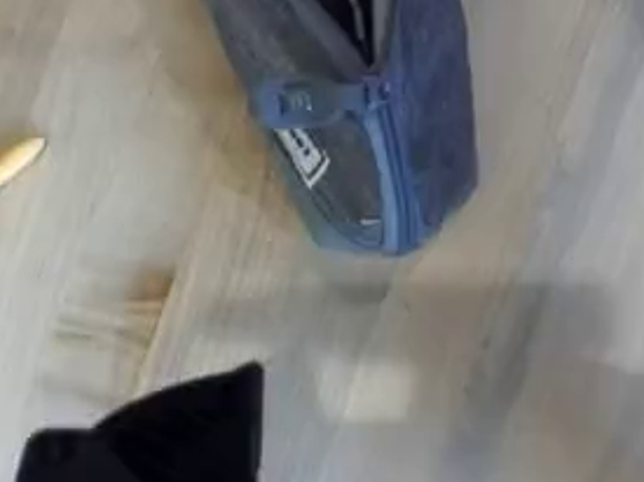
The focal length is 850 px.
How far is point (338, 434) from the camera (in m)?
0.377
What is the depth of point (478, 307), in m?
0.372
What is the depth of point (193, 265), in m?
0.388
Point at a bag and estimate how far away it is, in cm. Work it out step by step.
Location: (333, 1)
Edge pixels: (250, 96), (467, 55)
Span in the image = √((467 − 250)² + (96 − 55)²) = 221 px
Physical span ≈ 8.4 cm
Depth = focal length × physical span ÷ span in the image = 850 × 8.4 ÷ 221 = 32.3 cm
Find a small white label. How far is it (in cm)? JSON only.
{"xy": [307, 157], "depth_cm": 33.6}
